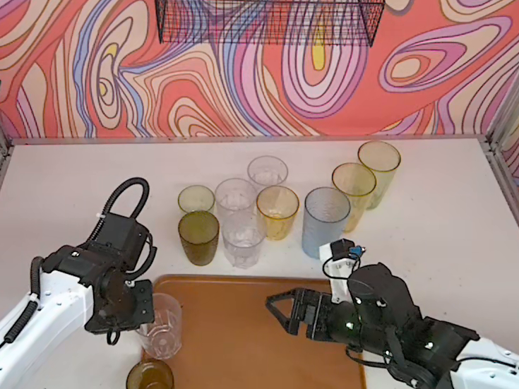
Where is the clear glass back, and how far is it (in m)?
(265, 170), 1.125 m
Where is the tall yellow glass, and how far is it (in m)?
(356, 181), 1.043 m
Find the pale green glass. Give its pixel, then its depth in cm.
(191, 198), 103.8 cm
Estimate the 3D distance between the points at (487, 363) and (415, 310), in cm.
10.1
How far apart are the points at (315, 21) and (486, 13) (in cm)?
33.8
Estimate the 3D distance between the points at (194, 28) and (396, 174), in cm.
50.0
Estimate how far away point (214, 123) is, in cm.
124.4
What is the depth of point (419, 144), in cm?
126.5
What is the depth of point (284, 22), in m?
1.048
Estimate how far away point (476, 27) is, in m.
1.053
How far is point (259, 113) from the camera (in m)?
1.223
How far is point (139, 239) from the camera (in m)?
0.707
